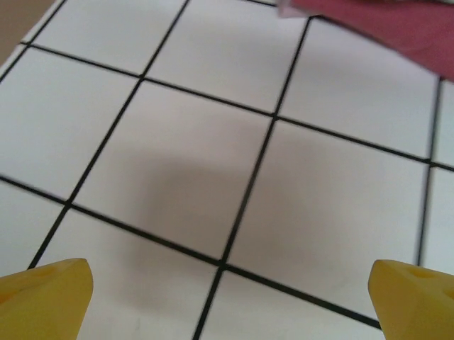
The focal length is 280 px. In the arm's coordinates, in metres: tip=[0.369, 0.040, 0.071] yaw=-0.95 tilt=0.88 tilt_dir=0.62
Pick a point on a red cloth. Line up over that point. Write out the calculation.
Red cloth: at (416, 28)
Going straight down, the gripper lands at: (229, 281)
Gap right in the picture ≈ 0.126 m
Gap up in the picture ≈ 0.154 m
Picture right, in the arm's axes = (cos(yaw), sin(yaw)) = (cos(-0.95), sin(-0.95)) = (0.582, -0.813)
Picture up, in the arm's axes = (-sin(yaw), cos(yaw)) = (0.813, 0.582)
Move = gap right × picture right + gap up × picture up = 0.126 × (0.582, -0.813) + 0.154 × (0.813, 0.582) = (0.199, -0.013) m
Target = tip + move = (0.369, 0.040) + (0.199, -0.013) = (0.568, 0.027) m
Length of the move = √(0.199² + (-0.013)²) = 0.199 m
Already lined up (within 0.02 m)? 0.199 ≥ 0.02, so no
